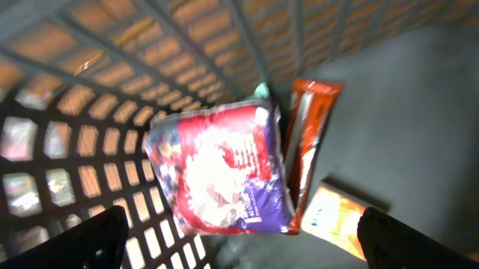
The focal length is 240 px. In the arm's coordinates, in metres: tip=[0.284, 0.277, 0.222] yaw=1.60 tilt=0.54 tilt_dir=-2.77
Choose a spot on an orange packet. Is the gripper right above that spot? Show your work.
Orange packet: pixel (315, 93)
Where the gripper would land: (266, 180)
Offset right in the image ≈ 0.048 m
Offset up in the image ≈ 0.090 m
Image right, in the arm's axes = (cos(yaw), sin(yaw)) = (cos(1.60), sin(1.60)) = (-0.029, 1.000)
Image up, in the arm's axes = (-sin(yaw), cos(yaw)) = (-1.000, -0.029)
Move = offset right × image right + offset up × image up = 0.048 × (-0.029, 1.000) + 0.090 × (-1.000, -0.029) = (-0.091, 0.045) m
New position = tip + move = (0.284, 0.277) + (-0.091, 0.045) = (0.193, 0.322) m
Distance to move = √((-0.091)² + 0.045²) = 0.102 m
Lined up (within 0.02 m)? 0.102 ≥ 0.02, so no
